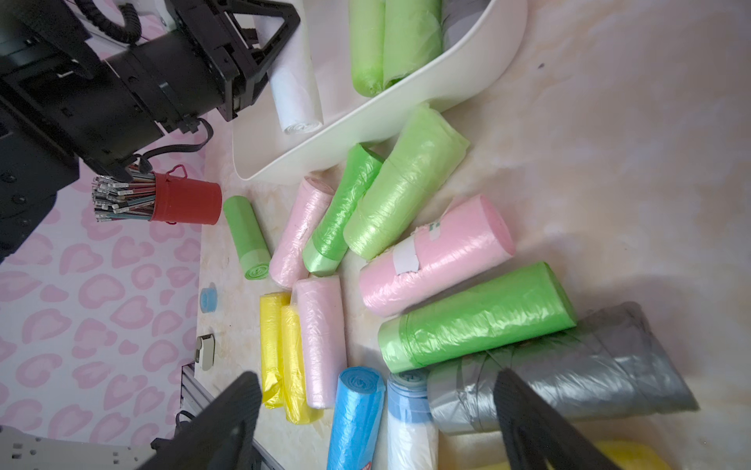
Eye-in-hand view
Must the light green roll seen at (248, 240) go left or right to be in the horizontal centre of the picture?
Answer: Right.
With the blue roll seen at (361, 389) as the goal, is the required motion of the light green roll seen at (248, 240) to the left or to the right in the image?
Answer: Right.
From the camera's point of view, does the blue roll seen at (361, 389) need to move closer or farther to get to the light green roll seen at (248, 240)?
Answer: Farther.
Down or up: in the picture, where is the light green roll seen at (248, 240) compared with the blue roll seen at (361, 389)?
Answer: Up.
